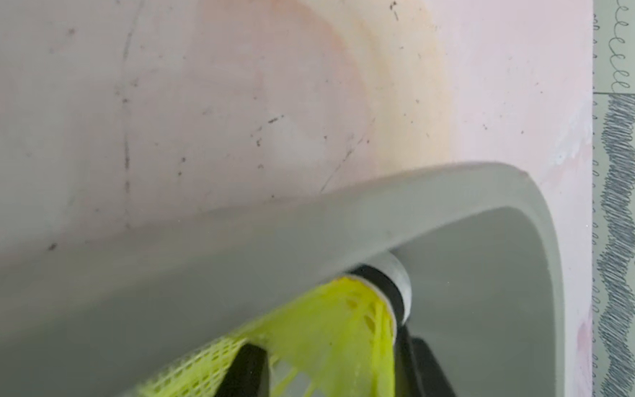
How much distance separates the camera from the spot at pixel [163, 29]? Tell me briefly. 10.4 cm from the camera.
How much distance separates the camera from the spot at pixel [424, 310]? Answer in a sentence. Its depth is about 16.8 cm.
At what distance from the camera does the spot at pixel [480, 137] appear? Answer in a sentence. Its depth is about 24.1 cm.
